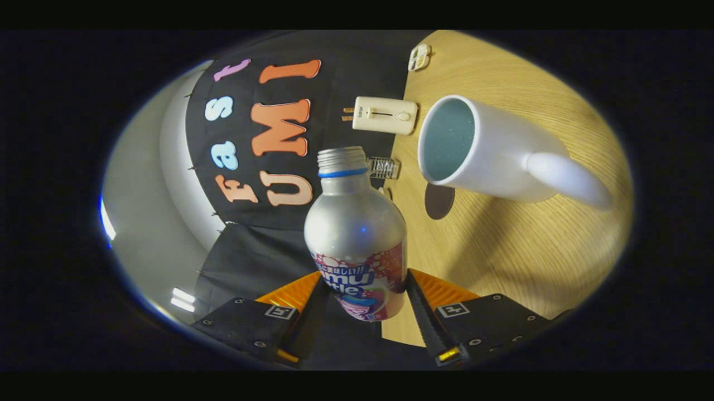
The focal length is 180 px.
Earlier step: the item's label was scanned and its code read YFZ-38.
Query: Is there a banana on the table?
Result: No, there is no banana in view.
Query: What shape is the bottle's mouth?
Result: Round
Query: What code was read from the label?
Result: YFZ-38
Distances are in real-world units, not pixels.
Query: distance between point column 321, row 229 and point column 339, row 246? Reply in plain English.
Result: Somewhere around 1.5 centimetres.
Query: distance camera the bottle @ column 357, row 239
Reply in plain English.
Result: 9.4 centimetres or so.
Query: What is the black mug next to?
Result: The mug is white, not black; it's near the bottle.
